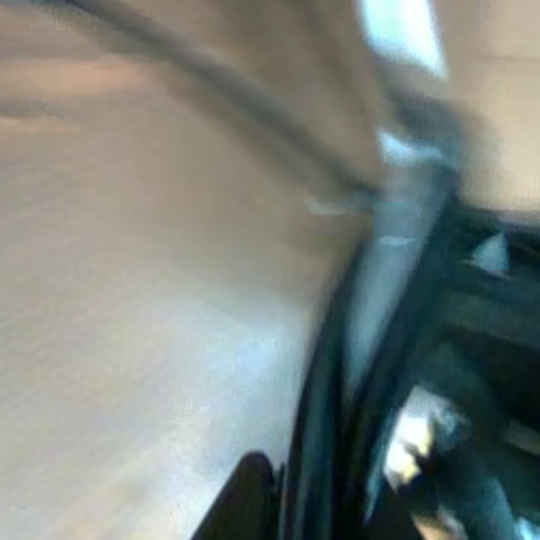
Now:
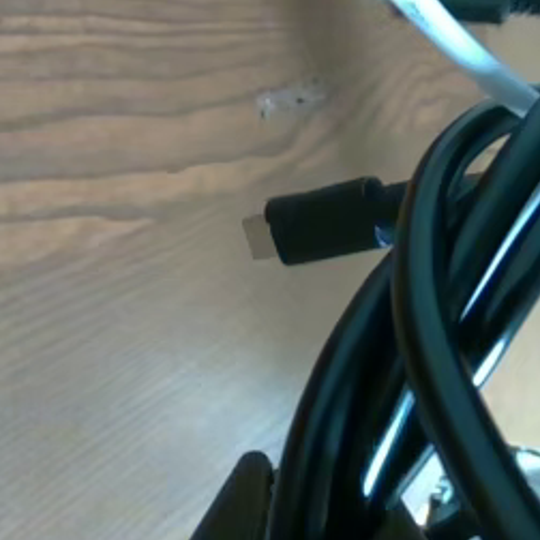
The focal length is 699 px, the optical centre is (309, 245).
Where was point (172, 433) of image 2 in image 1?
[104, 371]
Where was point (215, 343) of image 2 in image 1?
[157, 267]
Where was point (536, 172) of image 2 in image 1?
moved
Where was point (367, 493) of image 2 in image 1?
on the gripper
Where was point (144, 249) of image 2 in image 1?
[53, 153]
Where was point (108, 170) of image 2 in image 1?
out of view
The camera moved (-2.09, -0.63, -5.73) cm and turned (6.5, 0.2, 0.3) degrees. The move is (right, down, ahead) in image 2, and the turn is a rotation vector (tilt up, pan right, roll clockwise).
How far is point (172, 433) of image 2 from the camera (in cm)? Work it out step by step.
Same point in image 1: (104, 371)
Lens distortion: small
Corrected for the turn = (104, 371) rotated by (-6.5, -0.2, -0.3) degrees = (97, 456)
Shift in x = 97 − 172 = -75 px
Pixels from centre = 97 − 309 = -212 px
Depth = (focal length × move right − pixels from centre × move ahead) ÷ shift = (699 × (-2.09) − (-212) × (-5.73)) ÷ (-75) = (-1460.91 − 1214.76) ÷ (-75) = -2675.67 ÷ (-75) = 35.7 cm
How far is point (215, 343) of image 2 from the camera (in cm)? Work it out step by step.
Same point in image 1: (157, 267)
Lens distortion: small
Corrected for the turn = (157, 267) rotated by (-6.5, -0.2, -0.3) degrees = (153, 348)
Shift in x = 153 − 215 = -62 px
Pixels from centre = 153 − 309 = -156 px
Depth = (focal length × move right − pixels from centre × move ahead) ÷ shift = (699 × (-2.09) − (-156) × (-5.73)) ÷ (-62) = (-1460.91 − 893.88) ÷ (-62) = -2354.79 ÷ (-62) = 38.0 cm
